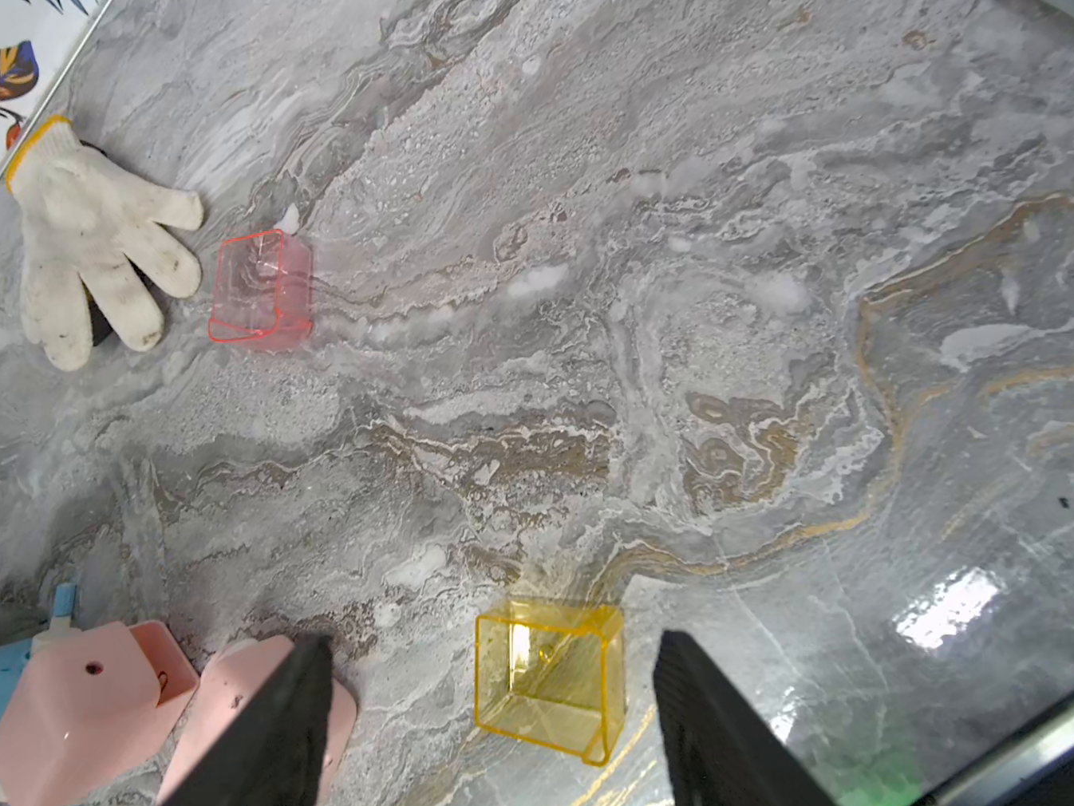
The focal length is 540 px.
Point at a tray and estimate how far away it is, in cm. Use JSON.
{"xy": [549, 678], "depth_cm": 25.2}
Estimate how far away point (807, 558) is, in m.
0.219
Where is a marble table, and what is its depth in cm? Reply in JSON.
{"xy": [750, 306], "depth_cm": 24.0}
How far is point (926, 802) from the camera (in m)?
0.195
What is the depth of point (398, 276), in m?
0.316
